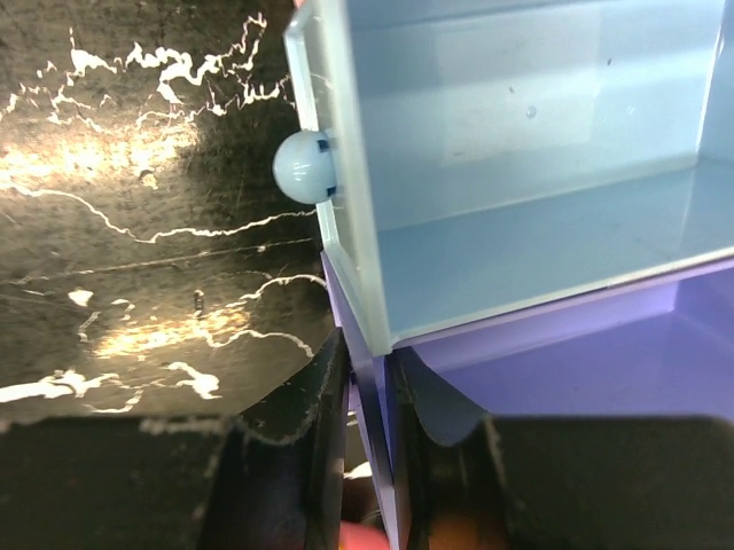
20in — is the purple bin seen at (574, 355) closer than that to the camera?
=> yes
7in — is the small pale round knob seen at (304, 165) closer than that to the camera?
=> yes
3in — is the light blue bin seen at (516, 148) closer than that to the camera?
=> no
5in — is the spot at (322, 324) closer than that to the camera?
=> no
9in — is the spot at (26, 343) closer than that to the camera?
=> yes
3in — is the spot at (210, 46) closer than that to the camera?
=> no
